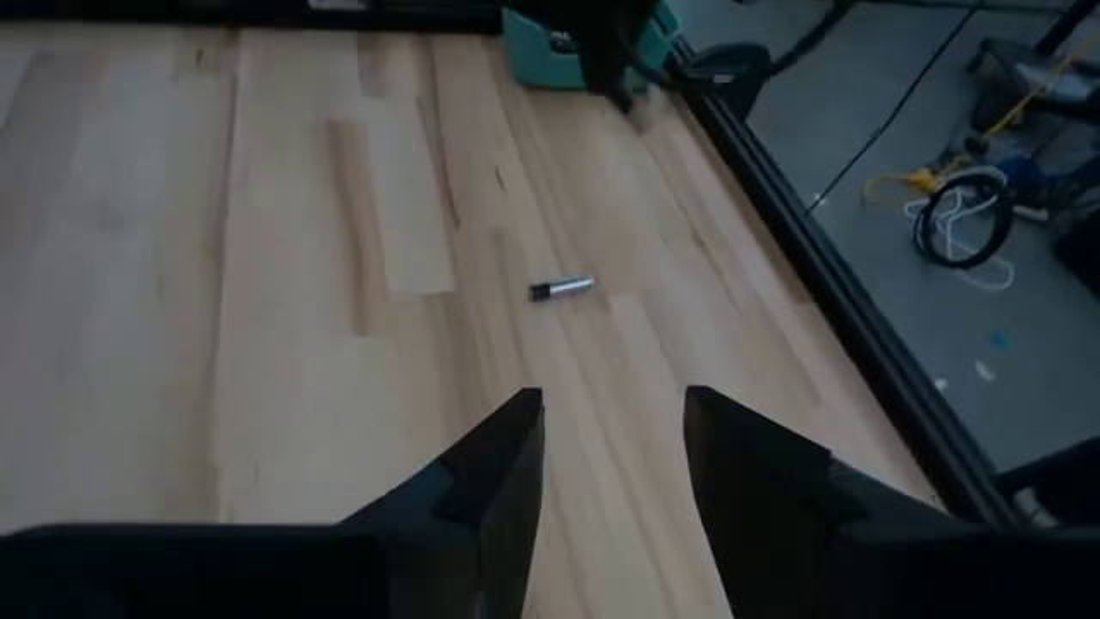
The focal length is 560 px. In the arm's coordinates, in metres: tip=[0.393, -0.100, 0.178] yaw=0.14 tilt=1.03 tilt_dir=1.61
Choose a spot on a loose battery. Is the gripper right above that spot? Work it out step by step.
Loose battery: pixel (562, 288)
Spot straight below the gripper: (509, 601)
Offset right in the picture: about 0.024 m
Offset up in the picture: about 0.184 m
Picture right, in the arm's axes = (cos(yaw), sin(yaw)) = (cos(0.14), sin(0.14)) = (0.990, 0.140)
Picture up, in the arm's axes = (-sin(yaw), cos(yaw)) = (-0.140, 0.990)
Move = offset right * picture right + offset up * picture up = 0.024 * (0.990, 0.140) + 0.184 * (-0.140, 0.990) = (-0.002, 0.186) m
Target = tip + move = (0.393, -0.100) + (-0.002, 0.186) = (0.391, 0.086) m
Length of the move = sqrt((-0.002)^2 + 0.186^2) = 0.186 m
Lined up (within 0.02 m)? 0.186 >= 0.02, so no
